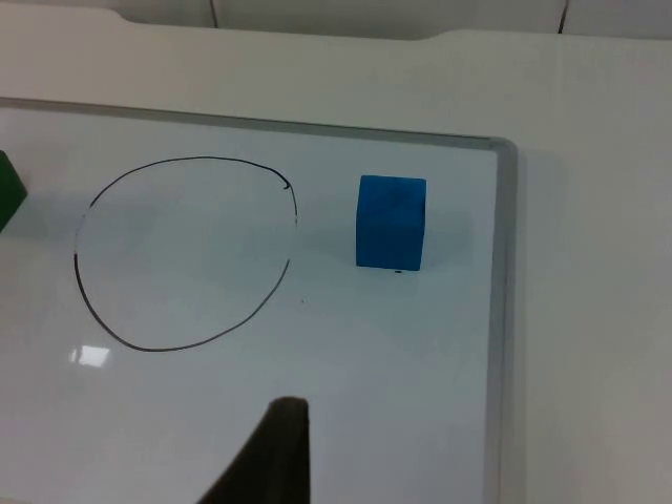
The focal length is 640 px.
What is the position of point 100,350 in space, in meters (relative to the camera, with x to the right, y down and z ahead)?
(-0.162, 0.055, 0.446)

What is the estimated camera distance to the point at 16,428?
410 millimetres

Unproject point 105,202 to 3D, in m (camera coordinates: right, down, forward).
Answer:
(-0.194, -0.058, 0.545)

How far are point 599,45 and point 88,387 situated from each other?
59.4cm

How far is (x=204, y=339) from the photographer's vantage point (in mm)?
447

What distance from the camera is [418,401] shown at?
0.408m

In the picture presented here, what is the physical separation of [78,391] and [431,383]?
0.232m

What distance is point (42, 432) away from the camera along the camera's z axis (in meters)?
0.408

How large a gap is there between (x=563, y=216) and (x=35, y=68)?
56.2 cm

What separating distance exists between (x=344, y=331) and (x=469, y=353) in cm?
8.6

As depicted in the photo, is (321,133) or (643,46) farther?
(643,46)

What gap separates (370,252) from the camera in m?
0.469

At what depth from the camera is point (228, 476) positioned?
8.9cm

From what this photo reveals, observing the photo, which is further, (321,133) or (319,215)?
(321,133)

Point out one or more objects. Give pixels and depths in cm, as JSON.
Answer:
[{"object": "blue cube", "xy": [391, 221], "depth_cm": 44.4}]

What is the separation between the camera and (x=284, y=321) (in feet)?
1.489

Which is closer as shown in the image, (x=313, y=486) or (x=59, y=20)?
(x=313, y=486)

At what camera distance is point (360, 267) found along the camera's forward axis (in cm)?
48.3
